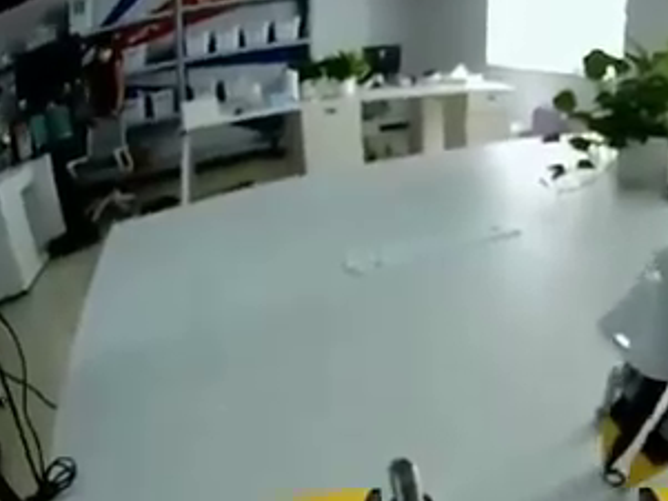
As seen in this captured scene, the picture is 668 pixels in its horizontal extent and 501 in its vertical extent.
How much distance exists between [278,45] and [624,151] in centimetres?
496.5

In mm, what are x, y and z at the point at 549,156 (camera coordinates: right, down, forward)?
(587, -275, 1199)

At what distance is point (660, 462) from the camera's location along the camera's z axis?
24.2cm

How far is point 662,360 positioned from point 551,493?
0.532 ft

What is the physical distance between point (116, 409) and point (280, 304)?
263 mm

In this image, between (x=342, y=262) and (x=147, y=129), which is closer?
(x=342, y=262)

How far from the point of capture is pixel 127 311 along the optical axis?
68.7cm

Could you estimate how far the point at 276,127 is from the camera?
17.264 ft

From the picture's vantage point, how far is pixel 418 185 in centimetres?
104.5

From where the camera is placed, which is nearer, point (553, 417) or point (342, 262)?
point (553, 417)

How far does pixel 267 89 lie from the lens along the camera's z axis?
3.389 m

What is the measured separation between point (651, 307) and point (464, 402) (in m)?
0.240

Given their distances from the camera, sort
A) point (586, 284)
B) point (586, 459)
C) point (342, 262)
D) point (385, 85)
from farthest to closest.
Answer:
1. point (385, 85)
2. point (342, 262)
3. point (586, 284)
4. point (586, 459)

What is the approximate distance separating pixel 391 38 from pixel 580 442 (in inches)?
230.75

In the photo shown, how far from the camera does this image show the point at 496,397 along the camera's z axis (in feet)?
1.336

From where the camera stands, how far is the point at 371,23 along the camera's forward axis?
5.364 metres

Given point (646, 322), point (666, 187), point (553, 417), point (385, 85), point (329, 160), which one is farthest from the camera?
point (385, 85)

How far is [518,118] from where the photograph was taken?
151.05 inches

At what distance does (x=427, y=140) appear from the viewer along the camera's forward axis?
12.232ft

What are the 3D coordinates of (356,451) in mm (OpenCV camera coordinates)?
(11, 171, 382)

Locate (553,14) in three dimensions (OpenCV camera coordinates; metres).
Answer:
(1.692, -2.074, 3.335)

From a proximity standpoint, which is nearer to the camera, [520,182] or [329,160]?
[520,182]

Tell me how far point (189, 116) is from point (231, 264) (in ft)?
7.725
